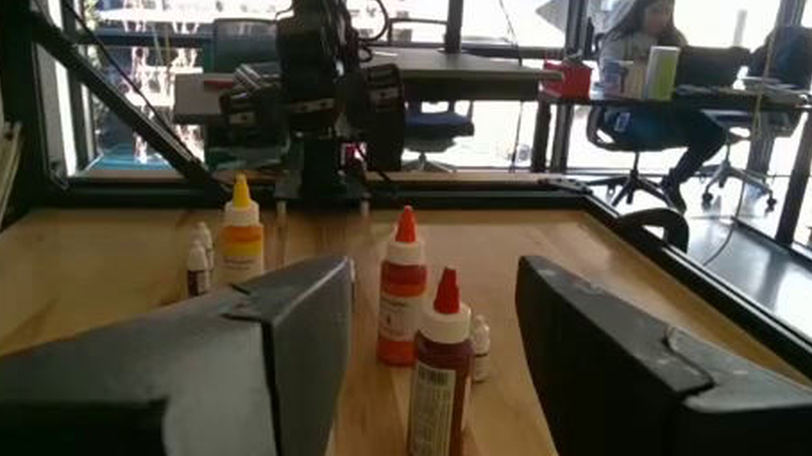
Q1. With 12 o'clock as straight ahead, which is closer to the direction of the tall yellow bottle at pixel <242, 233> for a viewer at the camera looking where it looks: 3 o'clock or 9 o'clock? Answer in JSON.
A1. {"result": "9 o'clock"}

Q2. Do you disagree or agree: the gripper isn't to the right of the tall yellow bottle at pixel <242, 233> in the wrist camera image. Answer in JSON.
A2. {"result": "disagree"}

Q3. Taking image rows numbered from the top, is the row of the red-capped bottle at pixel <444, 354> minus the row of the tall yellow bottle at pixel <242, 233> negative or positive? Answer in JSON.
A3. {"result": "positive"}

